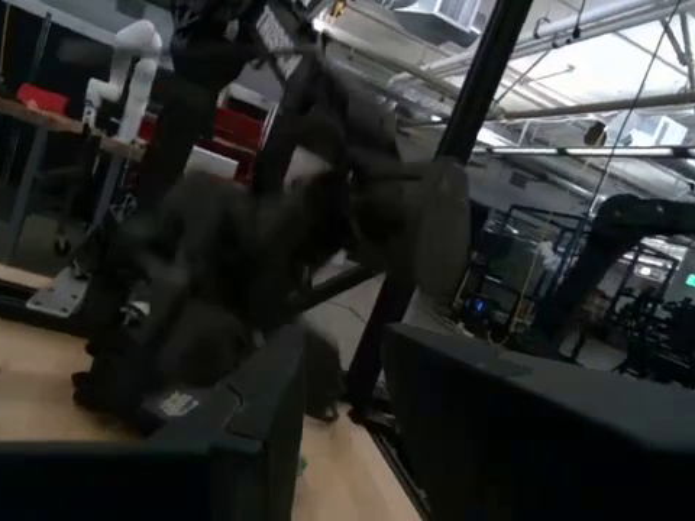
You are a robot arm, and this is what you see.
The range from the camera to the spot at [38, 155] is 7.3 feet.
In this image, the depth of the spot at [36, 238] is roughly 10.0 feet.
The distance from the spot at [342, 146] to the spot at [38, 155] is 8.3 feet.
The depth at the spot at [342, 146] is 1.0 feet.
From the viewpoint of this photo, the spot at [110, 102] is 7.5 feet away.
The depth at the spot at [65, 349] is 1.6 feet.
